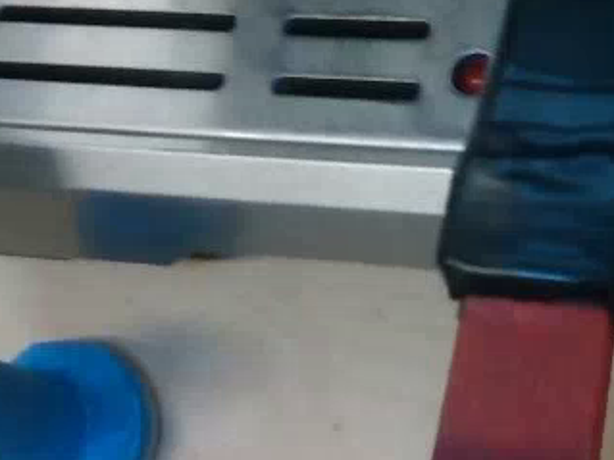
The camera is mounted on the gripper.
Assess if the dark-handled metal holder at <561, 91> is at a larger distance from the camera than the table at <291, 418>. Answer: no
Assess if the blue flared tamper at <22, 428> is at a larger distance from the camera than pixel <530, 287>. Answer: yes
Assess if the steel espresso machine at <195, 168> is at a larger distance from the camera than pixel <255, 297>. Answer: no
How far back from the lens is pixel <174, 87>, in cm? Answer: roughly 29.7 cm
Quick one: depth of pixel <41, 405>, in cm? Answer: roughly 29.7 cm
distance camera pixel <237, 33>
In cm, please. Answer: roughly 29.4 cm
